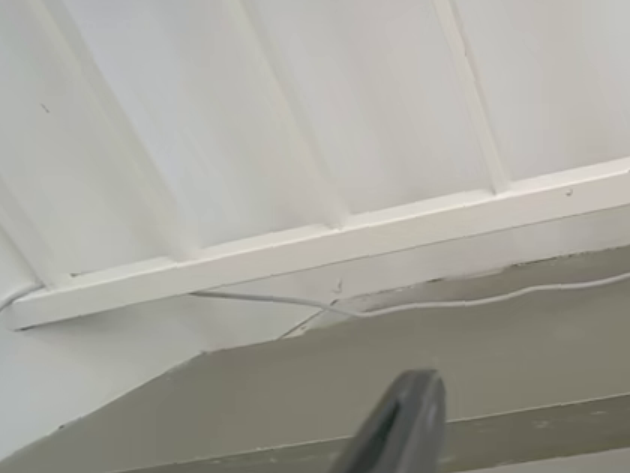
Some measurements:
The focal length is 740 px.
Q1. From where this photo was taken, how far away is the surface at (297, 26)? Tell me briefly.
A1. The depth of the surface at (297, 26) is 102.9 cm.

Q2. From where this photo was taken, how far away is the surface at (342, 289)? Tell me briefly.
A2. The depth of the surface at (342, 289) is 115.4 cm.

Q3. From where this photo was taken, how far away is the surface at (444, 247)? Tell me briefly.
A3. The depth of the surface at (444, 247) is 108.5 cm.

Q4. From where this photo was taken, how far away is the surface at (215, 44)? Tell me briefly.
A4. The depth of the surface at (215, 44) is 107.7 cm.

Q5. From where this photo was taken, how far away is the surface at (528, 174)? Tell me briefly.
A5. The depth of the surface at (528, 174) is 100.5 cm.

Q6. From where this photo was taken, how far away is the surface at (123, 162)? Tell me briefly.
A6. The depth of the surface at (123, 162) is 96.2 cm.

